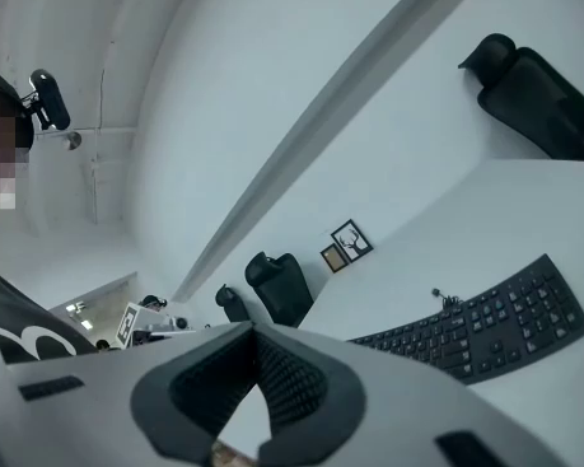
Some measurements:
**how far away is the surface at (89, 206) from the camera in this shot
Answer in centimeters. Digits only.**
183

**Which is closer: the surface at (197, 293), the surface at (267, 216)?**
surface at (267, 216)

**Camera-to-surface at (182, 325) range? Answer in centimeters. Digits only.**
25

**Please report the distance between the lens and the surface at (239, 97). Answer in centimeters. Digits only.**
93

